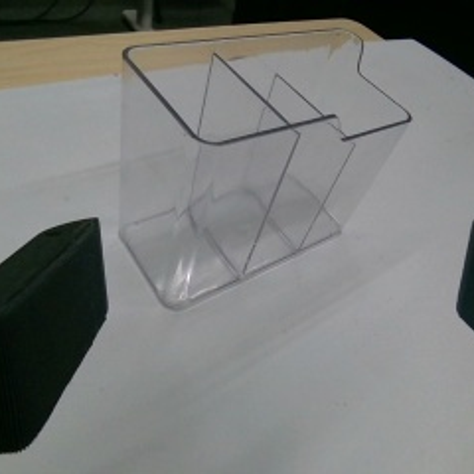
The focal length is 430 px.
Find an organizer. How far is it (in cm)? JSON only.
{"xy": [285, 166], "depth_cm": 16.9}
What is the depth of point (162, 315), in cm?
20.4
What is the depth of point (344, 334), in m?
0.22
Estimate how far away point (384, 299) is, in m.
0.24
